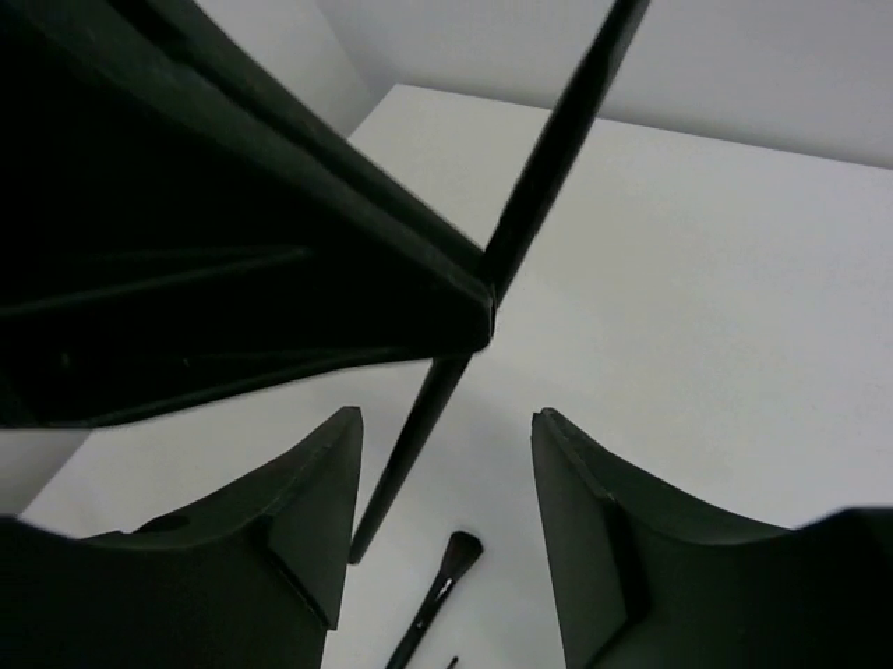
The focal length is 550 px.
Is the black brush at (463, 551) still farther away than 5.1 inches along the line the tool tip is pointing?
no
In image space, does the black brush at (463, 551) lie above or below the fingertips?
below
